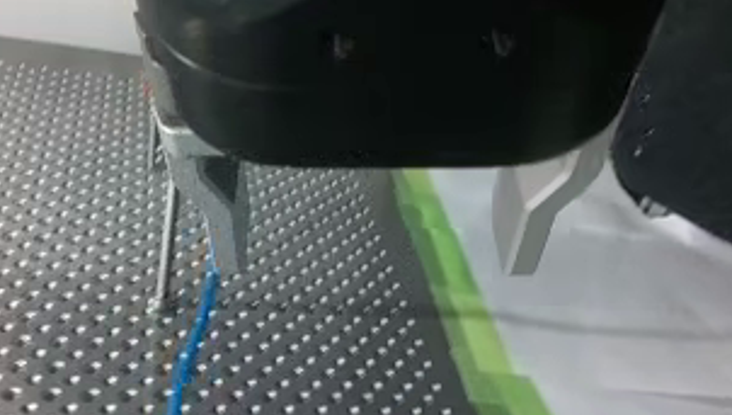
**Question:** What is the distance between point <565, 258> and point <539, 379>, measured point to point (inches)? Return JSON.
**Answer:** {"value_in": 7.2}

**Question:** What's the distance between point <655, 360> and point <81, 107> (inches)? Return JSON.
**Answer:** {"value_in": 20.7}

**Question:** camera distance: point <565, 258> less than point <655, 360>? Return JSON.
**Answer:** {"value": false}

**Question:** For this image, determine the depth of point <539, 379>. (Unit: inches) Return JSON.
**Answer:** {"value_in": 19.9}

